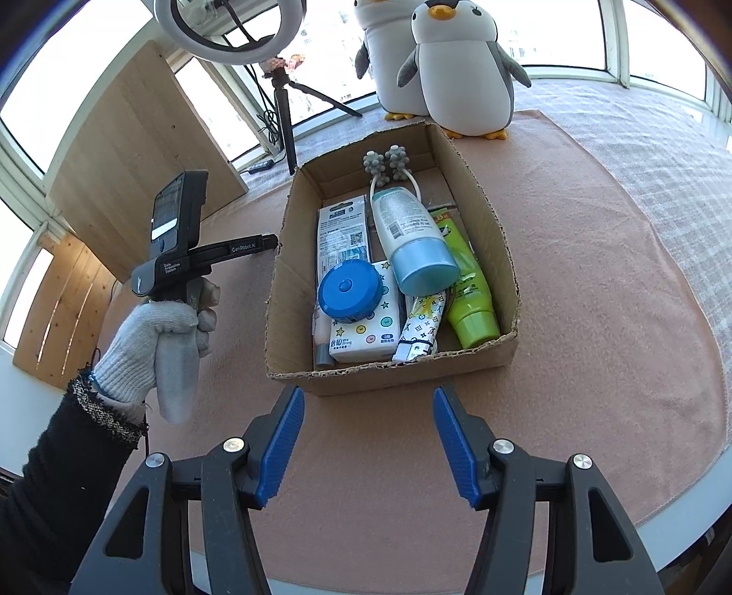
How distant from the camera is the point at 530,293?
20.0 centimetres

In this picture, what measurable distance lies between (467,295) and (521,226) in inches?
4.42

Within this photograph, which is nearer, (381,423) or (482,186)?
(381,423)

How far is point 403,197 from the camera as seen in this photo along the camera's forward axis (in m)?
0.237

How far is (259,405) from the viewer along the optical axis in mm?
247

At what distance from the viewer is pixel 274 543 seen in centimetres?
17.8

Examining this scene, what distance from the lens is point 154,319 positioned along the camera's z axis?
17.8 cm

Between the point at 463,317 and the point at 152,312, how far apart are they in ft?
0.772

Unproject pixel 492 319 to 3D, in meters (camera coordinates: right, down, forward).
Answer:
(0.082, 0.001, 0.173)

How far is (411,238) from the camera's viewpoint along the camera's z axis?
0.192 m

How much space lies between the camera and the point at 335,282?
21.0cm

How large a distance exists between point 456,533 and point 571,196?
32.6cm

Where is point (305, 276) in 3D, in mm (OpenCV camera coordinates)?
(-59, -39, 264)

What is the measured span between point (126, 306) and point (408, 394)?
2.358 ft

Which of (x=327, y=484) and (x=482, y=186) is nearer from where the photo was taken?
(x=327, y=484)

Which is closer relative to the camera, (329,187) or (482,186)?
(482,186)

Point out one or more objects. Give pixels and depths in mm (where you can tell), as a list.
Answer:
- box (394, 375): 166 mm
- green tube (469, 292): 188 mm
- blue cap (425, 267): 174 mm
- grey knobbed massager (386, 161): 287 mm
- ring light (229, 23)
- blue round case (351, 290): 201 mm

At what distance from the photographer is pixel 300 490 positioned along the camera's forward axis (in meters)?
0.196
